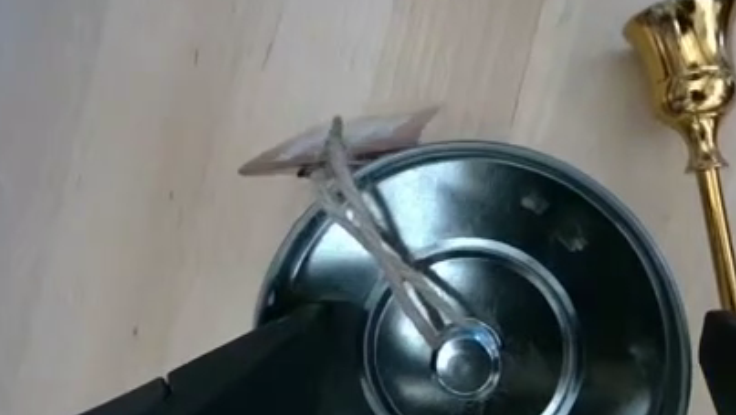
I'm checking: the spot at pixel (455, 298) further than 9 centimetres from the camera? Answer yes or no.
Yes.
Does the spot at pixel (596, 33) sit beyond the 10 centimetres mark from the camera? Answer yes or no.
Yes.
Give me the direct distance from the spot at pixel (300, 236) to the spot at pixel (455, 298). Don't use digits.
Three centimetres.
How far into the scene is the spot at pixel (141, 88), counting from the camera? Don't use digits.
Twenty centimetres.
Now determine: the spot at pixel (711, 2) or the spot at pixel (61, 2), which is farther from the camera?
The spot at pixel (61, 2).
